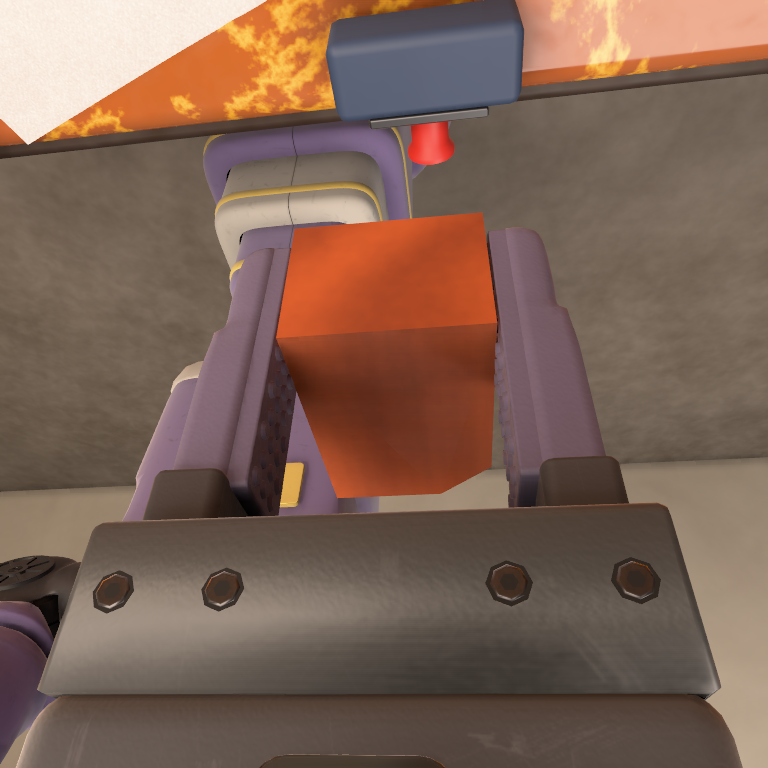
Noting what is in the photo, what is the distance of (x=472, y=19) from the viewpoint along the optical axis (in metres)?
0.393

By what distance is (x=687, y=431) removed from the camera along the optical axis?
2.101m

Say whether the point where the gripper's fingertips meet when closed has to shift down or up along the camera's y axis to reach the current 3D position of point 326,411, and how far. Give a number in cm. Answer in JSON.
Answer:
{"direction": "down", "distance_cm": 3.0}

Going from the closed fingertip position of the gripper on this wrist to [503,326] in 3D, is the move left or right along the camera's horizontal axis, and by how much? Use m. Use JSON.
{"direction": "right", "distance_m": 0.018}

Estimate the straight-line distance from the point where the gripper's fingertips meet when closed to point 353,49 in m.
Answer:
0.333

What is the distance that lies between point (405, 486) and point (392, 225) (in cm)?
6.2

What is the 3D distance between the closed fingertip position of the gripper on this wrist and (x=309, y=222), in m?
0.619

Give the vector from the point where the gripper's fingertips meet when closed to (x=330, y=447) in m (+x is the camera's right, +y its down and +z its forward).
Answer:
(-0.014, 0.038, 0.006)

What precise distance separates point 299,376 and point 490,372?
0.117 feet

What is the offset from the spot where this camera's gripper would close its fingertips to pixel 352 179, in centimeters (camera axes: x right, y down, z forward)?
(-3.9, -21.7, 59.2)

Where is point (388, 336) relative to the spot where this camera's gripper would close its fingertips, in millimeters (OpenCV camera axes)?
(-1, 16, -22)

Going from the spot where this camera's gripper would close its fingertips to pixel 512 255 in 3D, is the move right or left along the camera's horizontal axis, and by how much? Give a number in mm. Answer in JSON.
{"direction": "right", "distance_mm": 22}

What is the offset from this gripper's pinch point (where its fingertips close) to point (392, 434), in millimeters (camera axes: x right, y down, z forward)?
(0, 35, 2)

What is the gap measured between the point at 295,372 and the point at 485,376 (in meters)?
0.035

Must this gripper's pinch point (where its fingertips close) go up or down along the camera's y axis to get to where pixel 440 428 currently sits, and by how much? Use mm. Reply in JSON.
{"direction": "down", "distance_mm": 33}

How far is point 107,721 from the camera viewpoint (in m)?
0.061

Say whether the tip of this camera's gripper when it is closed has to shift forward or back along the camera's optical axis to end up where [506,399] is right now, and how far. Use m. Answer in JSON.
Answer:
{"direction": "back", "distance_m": 0.032}

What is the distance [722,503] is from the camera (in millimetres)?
2130

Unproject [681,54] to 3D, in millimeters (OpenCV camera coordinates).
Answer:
(217, -240, 445)

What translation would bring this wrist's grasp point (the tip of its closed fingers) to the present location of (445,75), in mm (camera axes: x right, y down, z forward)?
(39, -182, 280)
